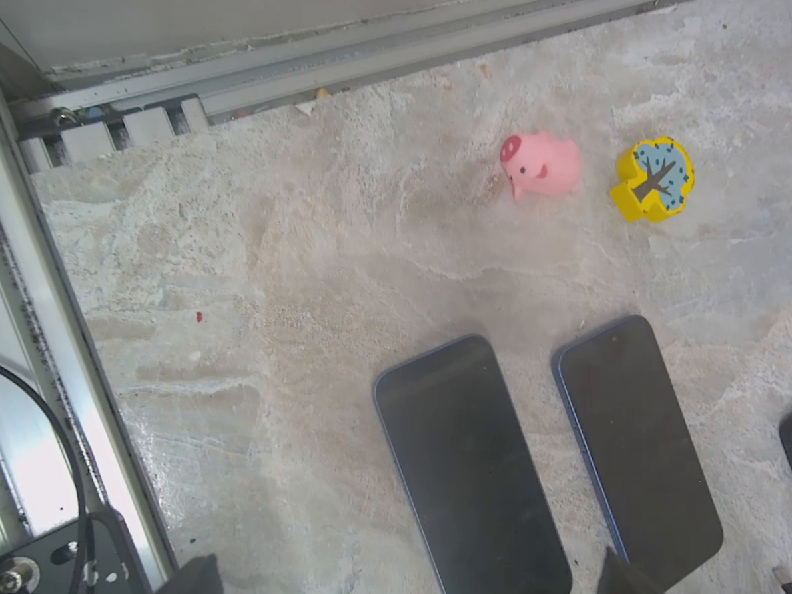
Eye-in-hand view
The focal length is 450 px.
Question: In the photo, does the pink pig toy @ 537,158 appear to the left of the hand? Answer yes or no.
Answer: no

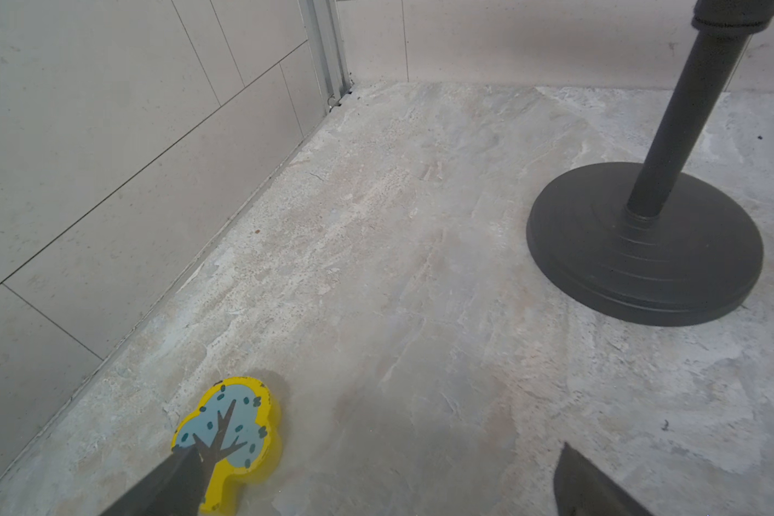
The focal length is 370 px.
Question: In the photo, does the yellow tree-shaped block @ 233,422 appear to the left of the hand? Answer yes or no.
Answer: yes

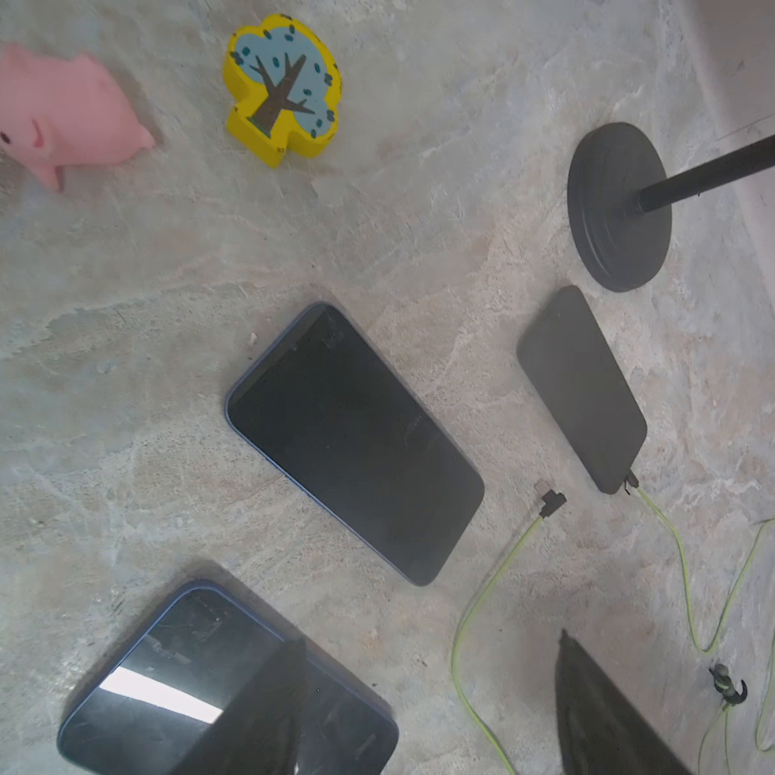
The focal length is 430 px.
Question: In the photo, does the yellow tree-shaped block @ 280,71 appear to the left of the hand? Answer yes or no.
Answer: yes

